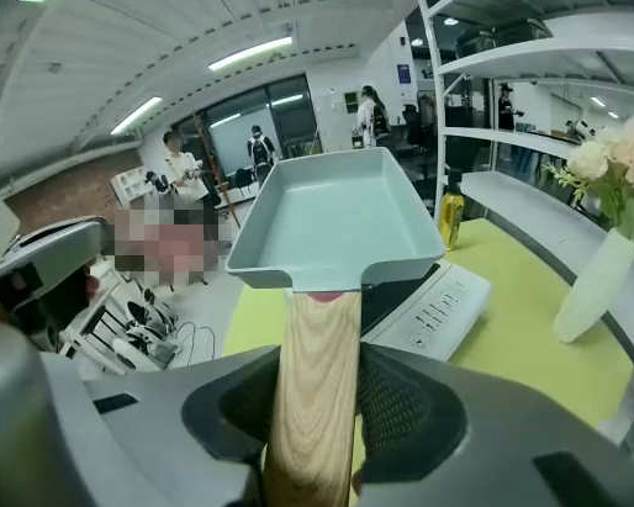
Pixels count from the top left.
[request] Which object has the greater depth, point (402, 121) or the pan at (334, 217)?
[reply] Point (402, 121).
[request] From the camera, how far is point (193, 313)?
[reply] Approximately 1.61 m.
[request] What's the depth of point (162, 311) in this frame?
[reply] Approximately 1.41 m.
